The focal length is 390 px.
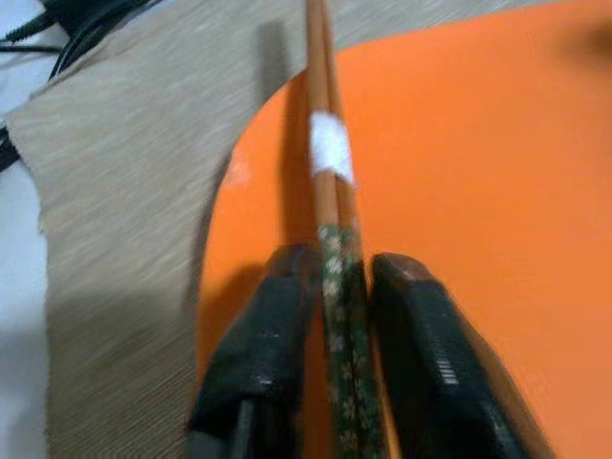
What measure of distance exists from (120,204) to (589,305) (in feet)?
0.606

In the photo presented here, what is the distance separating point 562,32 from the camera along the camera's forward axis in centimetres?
15.6

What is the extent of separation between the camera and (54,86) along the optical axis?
243 millimetres

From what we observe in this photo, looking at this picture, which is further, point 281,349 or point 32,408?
point 32,408

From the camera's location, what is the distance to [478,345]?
0.210 ft

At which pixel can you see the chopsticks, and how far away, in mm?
(332,181), 117 mm

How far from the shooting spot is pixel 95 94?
9.15 inches

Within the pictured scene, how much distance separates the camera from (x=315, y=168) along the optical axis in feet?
0.405

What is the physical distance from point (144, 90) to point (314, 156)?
0.152 metres

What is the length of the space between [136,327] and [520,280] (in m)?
0.131

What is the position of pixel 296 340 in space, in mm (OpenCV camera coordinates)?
(-2, 18, 66)

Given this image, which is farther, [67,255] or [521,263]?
[67,255]

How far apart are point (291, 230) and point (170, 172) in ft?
0.273

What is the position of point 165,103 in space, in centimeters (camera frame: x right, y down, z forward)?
(-7.9, -7.1, 21.5)

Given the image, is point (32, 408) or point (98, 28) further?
point (98, 28)

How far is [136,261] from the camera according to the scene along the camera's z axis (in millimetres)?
161

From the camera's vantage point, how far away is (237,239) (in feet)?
0.449

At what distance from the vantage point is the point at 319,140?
5.01 inches
